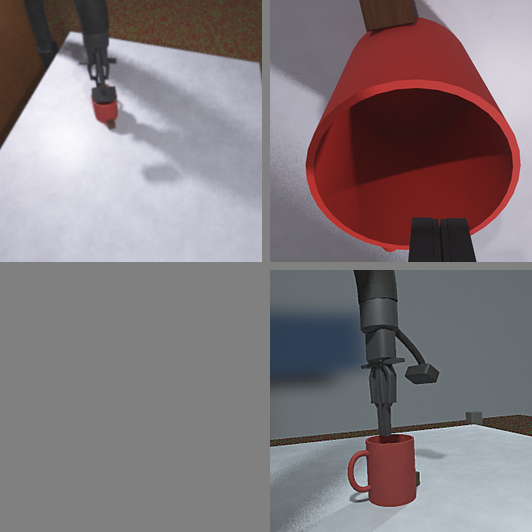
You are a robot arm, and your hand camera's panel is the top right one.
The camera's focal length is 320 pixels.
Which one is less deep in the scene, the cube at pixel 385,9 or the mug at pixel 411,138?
The cube.

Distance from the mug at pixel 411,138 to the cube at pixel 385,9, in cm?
9 centimeters.

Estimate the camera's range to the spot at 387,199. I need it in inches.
7 inches.

